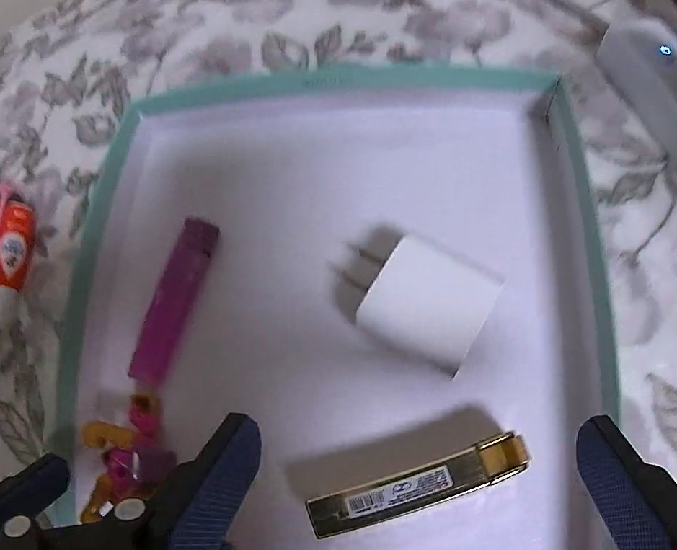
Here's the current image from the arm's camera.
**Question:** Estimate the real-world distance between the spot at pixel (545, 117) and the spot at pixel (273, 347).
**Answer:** 17.8 cm

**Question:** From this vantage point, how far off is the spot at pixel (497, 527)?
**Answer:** 14.6 cm

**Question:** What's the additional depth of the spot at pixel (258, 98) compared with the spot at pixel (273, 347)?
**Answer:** 3.2 cm

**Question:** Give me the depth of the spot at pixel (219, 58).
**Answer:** 26.1 cm

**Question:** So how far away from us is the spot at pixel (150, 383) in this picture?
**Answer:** 18.3 cm

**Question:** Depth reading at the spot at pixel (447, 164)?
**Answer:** 20.4 cm

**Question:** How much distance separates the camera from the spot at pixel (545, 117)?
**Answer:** 20.5 cm

